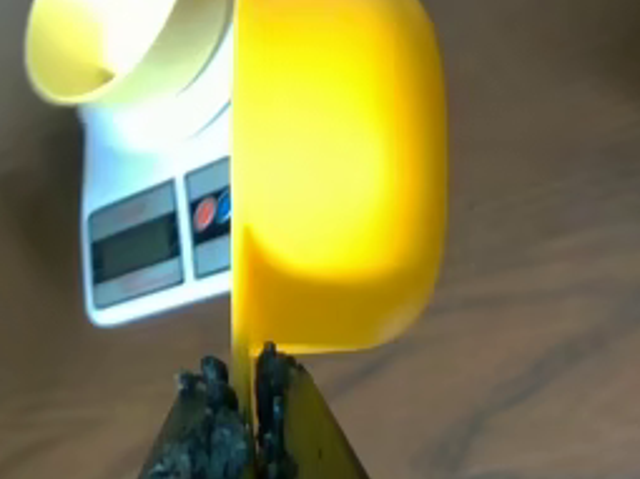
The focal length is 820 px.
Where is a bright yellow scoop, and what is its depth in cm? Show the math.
Position in the image: (337, 61)
Endpoints: (232, 175), (445, 175)
Size in the image = 445 - 232 = 213 px
Real size ~ 2.8 cm
Depth = focal length * real size / size in the image = 820 * 2.8 / 213 = 10.8 cm
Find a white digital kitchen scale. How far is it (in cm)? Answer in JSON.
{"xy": [159, 204], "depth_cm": 42.4}
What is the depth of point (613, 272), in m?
0.285
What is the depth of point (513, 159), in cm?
32.5
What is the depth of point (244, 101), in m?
0.102
